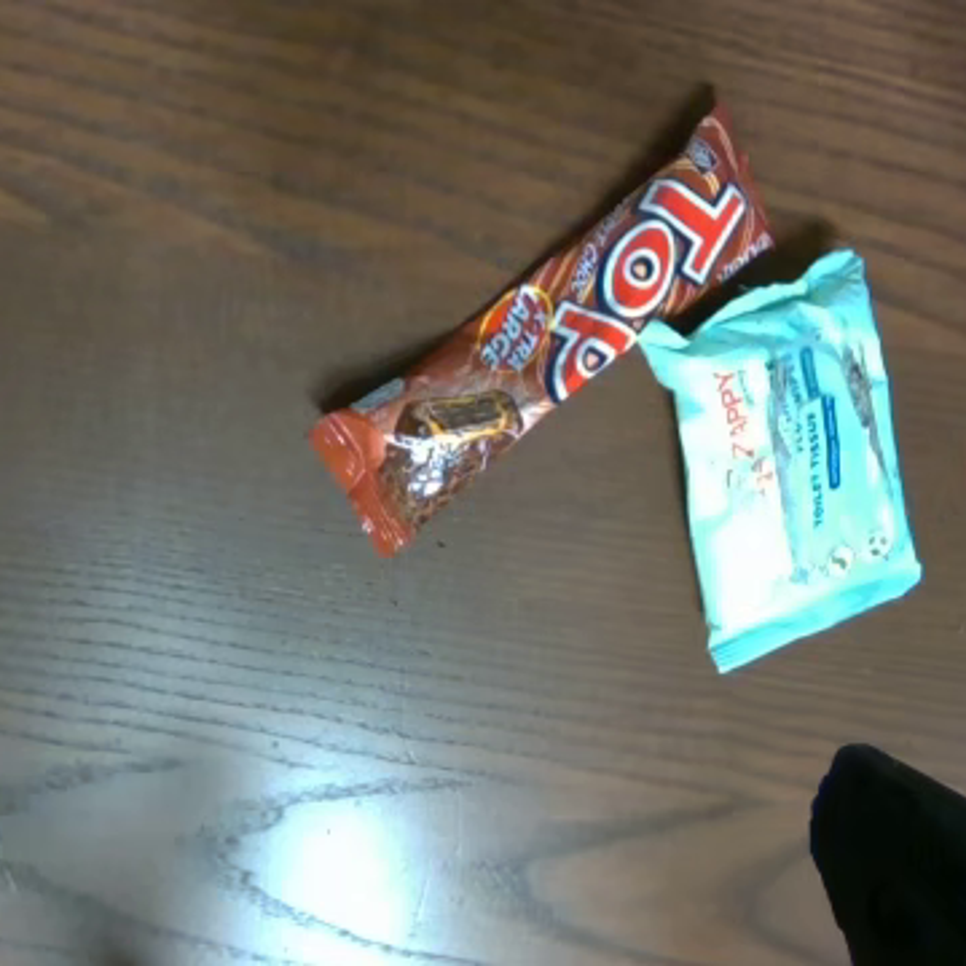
Find the true width of the pale mint packet. Answer in millimetres. Roughly is fine. Say it as you would aloud. seventy millimetres
Guess how far the pale mint packet is from the lens. Answer in millimetres. Roughly is fine. Say it as you would aloud. two hundred seventy-nine millimetres
What is the true length of the pale mint packet, not its size in pixels? Answer in millimetres. Roughly is fine. Say it as you would aloud. one hundred twenty-one millimetres
